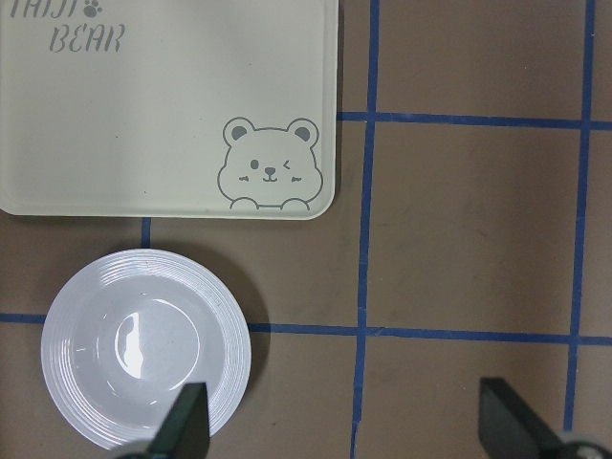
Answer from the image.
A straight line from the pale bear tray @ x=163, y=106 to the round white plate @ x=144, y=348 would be 27 cm long.
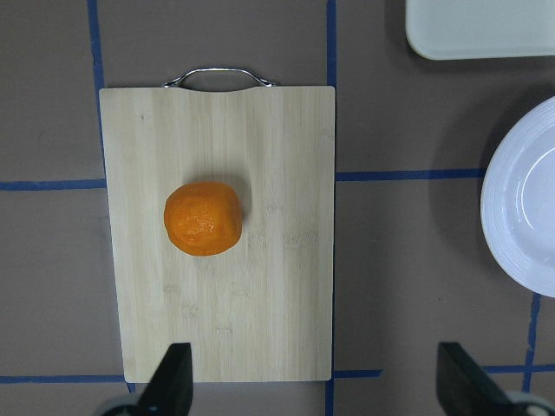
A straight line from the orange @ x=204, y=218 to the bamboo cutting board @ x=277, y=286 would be 13 cm long.
